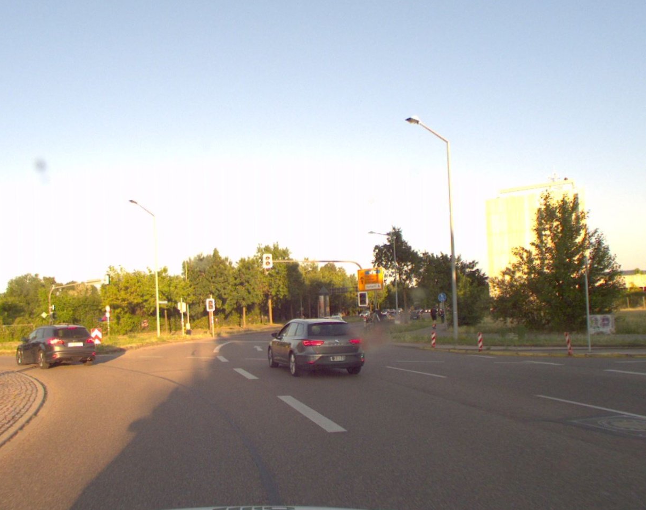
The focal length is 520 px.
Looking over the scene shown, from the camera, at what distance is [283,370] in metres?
13.7

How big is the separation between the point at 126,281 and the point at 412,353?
45.5m

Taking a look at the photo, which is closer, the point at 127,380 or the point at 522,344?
the point at 127,380

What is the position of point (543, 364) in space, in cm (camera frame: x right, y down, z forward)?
(582, 297, 1484)

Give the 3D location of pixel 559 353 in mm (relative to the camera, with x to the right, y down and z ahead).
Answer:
(7325, 3163, 17504)

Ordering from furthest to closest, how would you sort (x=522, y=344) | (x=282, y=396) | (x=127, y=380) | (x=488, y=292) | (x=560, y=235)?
(x=488, y=292)
(x=560, y=235)
(x=522, y=344)
(x=127, y=380)
(x=282, y=396)

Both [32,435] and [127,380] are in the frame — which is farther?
[127,380]

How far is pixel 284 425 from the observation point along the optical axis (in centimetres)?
682

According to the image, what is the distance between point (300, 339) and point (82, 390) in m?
5.16

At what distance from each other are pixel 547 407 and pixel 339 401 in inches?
122

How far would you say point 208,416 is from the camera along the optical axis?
24.3 ft

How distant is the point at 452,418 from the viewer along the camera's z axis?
7.25 m

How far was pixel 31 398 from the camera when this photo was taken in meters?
8.91

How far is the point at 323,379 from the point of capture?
11.8m

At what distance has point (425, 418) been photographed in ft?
23.8

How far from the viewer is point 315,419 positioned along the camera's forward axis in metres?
7.14

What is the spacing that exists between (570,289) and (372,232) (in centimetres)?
2942

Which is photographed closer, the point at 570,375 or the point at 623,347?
the point at 570,375

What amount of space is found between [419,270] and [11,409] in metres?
52.5

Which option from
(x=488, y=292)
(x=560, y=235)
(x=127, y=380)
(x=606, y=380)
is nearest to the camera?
(x=606, y=380)

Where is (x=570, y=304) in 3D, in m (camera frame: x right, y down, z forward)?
(12.85, 2.78, 29.77)

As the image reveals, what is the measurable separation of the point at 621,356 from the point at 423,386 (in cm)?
908

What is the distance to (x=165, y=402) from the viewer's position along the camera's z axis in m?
8.76
